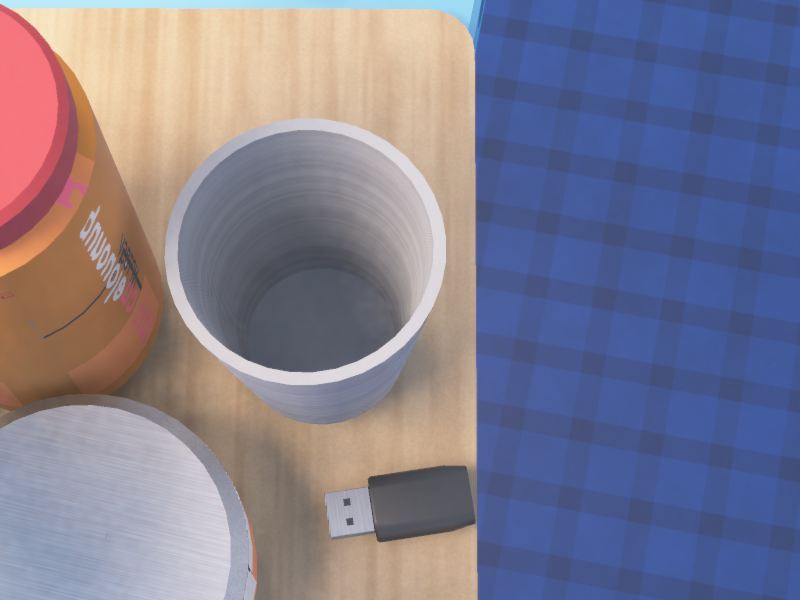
Seen from the camera, the cup at pixel (x=307, y=264) lies at a depth of 0.51 m.
The front-to-back separation from point (x=24, y=446) back to point (x=528, y=78) is 0.78 m.
The camera depth at the plug at pixel (x=403, y=505) is 0.49 m.
Subtracting the depth of point (x=26, y=581) from that of point (x=696, y=37) gives 0.80 m.
The distance between the lens and point (x=308, y=145) is 0.45 m.
With point (x=65, y=263) set to zero depth, point (x=426, y=498) sits at 0.08 m.
